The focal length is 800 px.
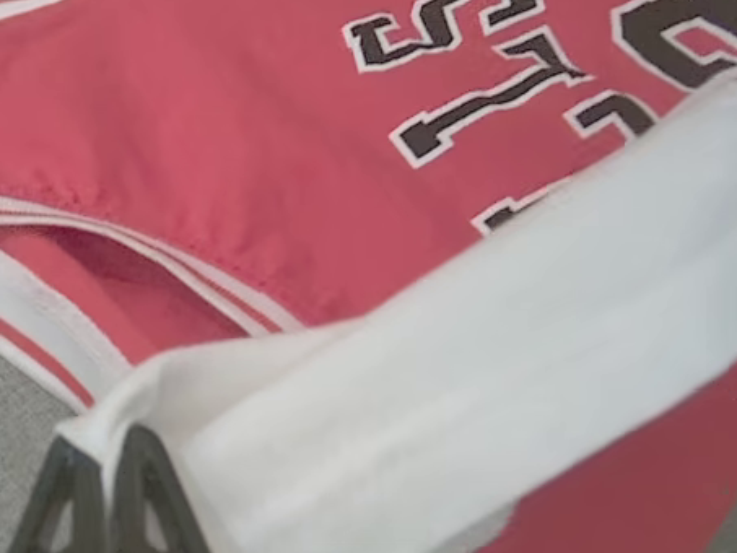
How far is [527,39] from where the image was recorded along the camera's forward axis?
25.1 cm

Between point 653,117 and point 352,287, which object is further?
point 653,117

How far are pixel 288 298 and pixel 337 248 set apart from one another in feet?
0.074

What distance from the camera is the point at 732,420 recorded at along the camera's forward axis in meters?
0.199

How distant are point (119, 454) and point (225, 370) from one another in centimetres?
2.3

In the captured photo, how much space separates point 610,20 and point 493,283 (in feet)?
0.533

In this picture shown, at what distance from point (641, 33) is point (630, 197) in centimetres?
14.6

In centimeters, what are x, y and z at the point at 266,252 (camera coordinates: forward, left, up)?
(19.2, 2.4, 0.6)

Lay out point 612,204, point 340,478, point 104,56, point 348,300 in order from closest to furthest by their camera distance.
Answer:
point 340,478 < point 612,204 < point 348,300 < point 104,56

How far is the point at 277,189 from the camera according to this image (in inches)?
8.21

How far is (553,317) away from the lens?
12.2 cm

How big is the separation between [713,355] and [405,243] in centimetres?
9.1

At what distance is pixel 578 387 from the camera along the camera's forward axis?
0.118 meters

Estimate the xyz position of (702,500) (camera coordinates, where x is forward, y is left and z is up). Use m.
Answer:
(0.188, -0.067, -0.047)

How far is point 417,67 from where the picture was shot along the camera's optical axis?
23.7cm

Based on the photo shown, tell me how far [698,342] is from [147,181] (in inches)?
5.11

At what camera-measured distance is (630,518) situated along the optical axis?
0.178m

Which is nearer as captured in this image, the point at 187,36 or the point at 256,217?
the point at 256,217

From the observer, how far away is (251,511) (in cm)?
10.0

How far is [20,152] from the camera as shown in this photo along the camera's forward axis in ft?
0.630

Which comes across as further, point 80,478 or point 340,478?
point 340,478

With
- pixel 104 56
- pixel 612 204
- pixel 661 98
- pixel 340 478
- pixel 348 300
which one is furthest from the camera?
pixel 661 98

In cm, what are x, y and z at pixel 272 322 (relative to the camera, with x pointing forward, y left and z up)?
(17.7, 2.0, -1.0)
